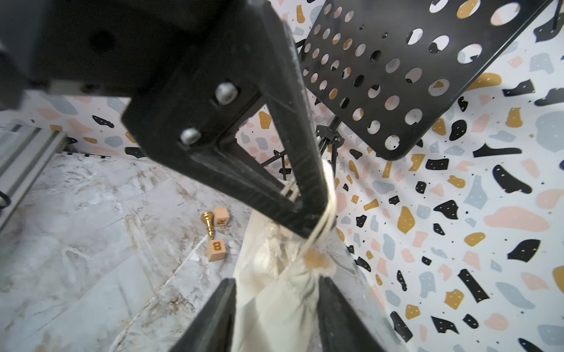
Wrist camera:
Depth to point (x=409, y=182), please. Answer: Depth: 500 millimetres.
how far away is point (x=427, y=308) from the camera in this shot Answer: That's 441 millimetres.
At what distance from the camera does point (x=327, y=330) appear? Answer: Approximately 79 millimetres.
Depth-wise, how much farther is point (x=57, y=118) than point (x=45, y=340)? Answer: Close to 207 millimetres.
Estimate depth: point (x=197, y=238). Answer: 428 millimetres or so.
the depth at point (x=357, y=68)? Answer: Point (x=357, y=68) sits about 382 millimetres away.
